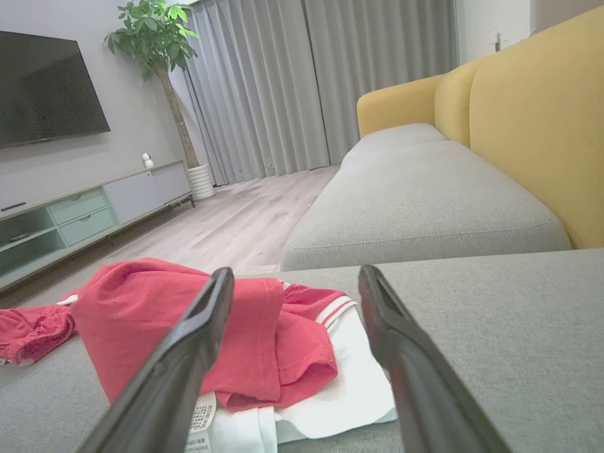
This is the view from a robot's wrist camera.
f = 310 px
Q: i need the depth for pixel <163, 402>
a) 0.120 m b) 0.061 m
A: b
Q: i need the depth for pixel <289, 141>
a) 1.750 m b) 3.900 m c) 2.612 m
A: b
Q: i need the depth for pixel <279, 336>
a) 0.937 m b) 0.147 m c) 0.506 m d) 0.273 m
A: d
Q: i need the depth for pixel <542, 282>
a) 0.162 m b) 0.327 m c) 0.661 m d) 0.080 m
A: b
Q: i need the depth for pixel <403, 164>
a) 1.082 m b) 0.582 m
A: a
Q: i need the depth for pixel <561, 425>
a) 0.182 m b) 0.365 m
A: a
